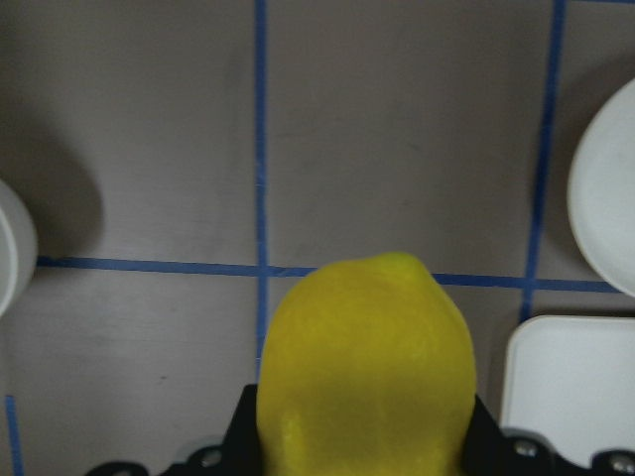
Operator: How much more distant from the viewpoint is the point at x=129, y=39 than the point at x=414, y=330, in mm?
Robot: The depth of the point at x=129, y=39 minus the depth of the point at x=414, y=330 comes out to 242 millimetres.
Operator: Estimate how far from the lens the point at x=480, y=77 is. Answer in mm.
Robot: The point at x=480, y=77 lies at roughly 374 millimetres from the camera.
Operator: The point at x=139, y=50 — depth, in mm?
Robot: The point at x=139, y=50 sits 376 millimetres from the camera.
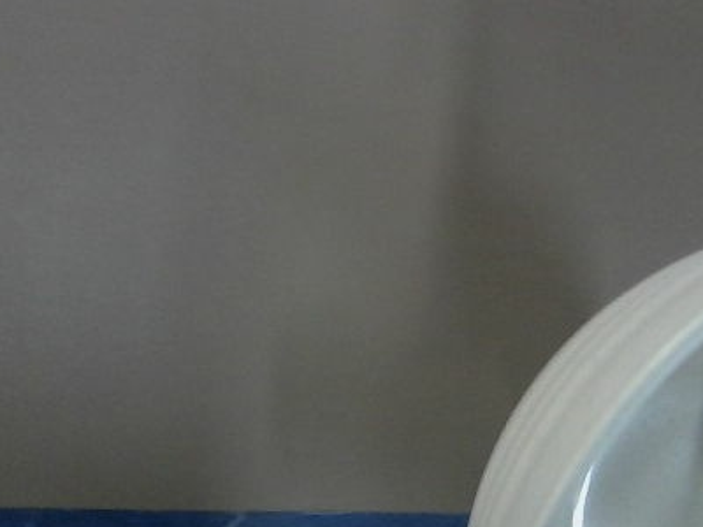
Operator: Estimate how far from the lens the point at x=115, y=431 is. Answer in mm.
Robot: The point at x=115, y=431 lies at roughly 206 millimetres from the camera.
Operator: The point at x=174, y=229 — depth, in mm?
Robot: The point at x=174, y=229 sits 202 millimetres from the camera.
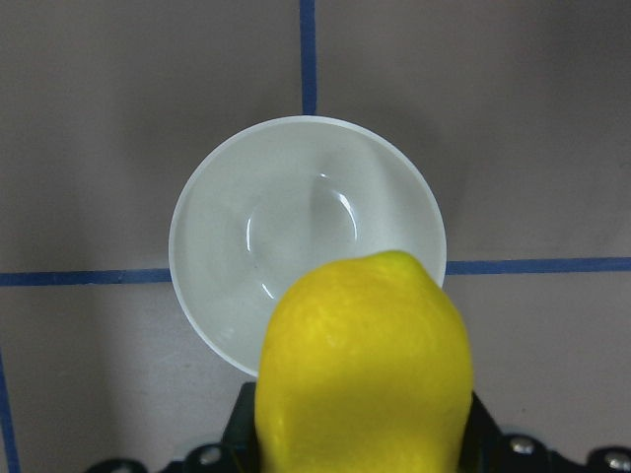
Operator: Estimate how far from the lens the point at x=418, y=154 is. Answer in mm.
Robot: The point at x=418, y=154 lies at roughly 310 millimetres from the camera.
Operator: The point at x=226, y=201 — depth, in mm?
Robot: The point at x=226, y=201 sits 286 millimetres from the camera.
